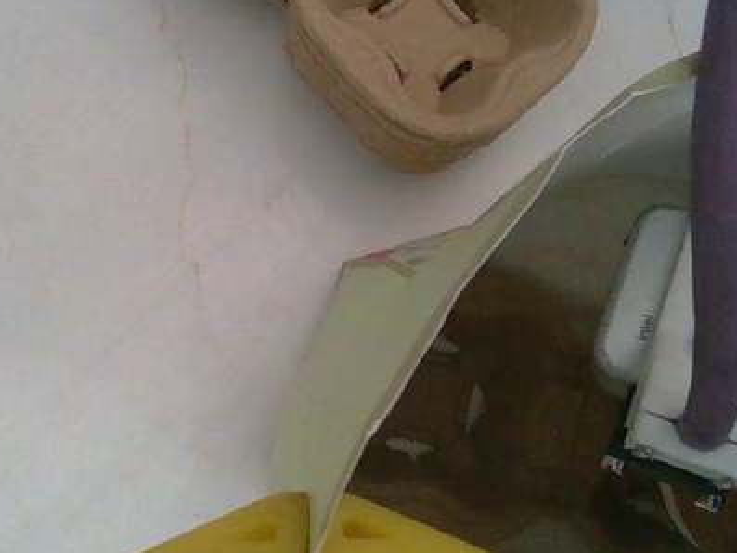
1. point (494, 110) or point (635, 360) nearer to camera
Tell me briefly.
For point (494, 110) versus point (635, 360), closer to the camera is point (635, 360).
2. Estimate how far from the lens point (2, 284) is. Roughly is fine. Tell me briefly.
Point (2, 284) lies at roughly 31 centimeters from the camera.
3. Give me the depth of point (101, 225). Roughly is fine. Tell me briefly.
The depth of point (101, 225) is 33 centimeters.
